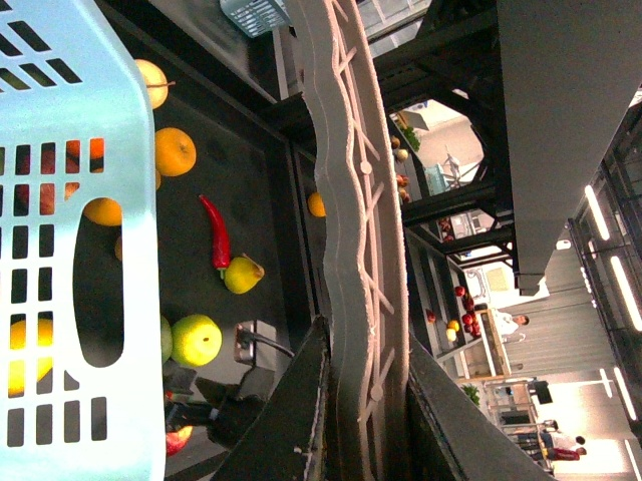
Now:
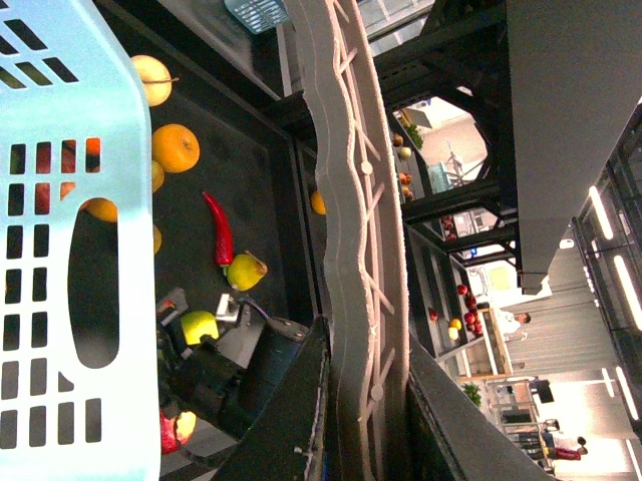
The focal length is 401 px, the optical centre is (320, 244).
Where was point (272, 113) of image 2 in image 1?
[268, 116]
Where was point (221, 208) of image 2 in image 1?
[218, 212]
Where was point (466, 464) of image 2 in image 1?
on the gripper
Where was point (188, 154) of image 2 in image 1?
[184, 158]
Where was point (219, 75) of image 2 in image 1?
[215, 79]
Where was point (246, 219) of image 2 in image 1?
[243, 223]
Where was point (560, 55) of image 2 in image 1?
[552, 59]
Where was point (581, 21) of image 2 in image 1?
[572, 25]
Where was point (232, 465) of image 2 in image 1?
on the gripper
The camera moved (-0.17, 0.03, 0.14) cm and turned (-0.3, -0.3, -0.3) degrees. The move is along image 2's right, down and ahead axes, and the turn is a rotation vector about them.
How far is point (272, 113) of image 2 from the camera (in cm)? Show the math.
Same point in image 1: (268, 116)
Lens distortion: small
With the camera's turn undone = (268, 116) rotated by (0.3, 0.3, 0.3) degrees = (271, 114)
Disparity in x = 271 - 272 = -1 px, too small to triangulate
Estimated depth ≈ 97.6 cm
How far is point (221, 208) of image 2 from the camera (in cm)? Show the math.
Same point in image 1: (218, 212)
Lens distortion: small
With the camera's turn undone = (218, 212) rotated by (0.3, 0.3, 0.3) degrees = (220, 209)
Disparity in x = 220 - 221 = -1 px, too small to triangulate
Estimated depth ≈ 77.6 cm
